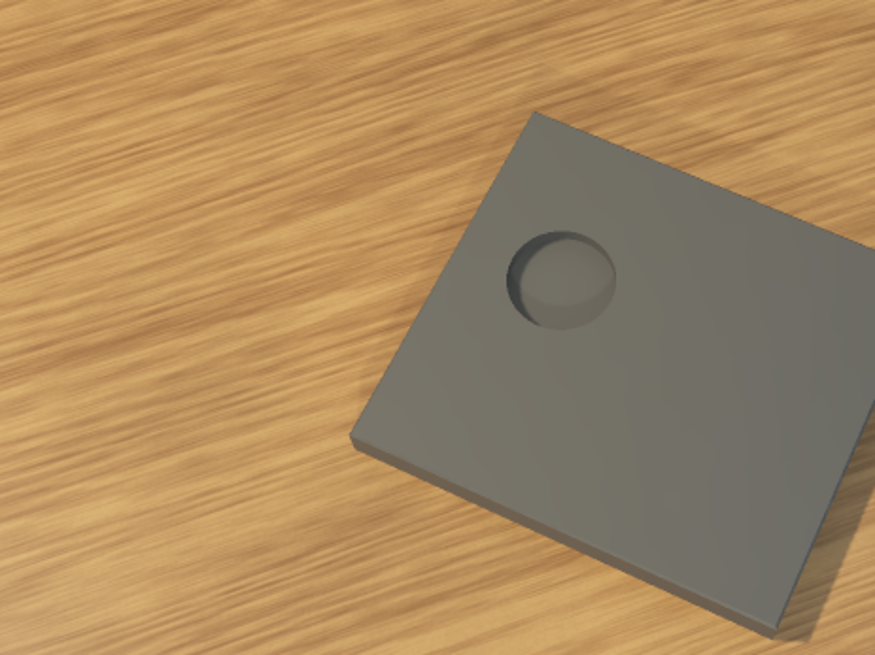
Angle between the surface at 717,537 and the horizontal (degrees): 0°
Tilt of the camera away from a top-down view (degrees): 25°
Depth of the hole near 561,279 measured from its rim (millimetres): 3 mm
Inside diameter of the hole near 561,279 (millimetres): 21 mm
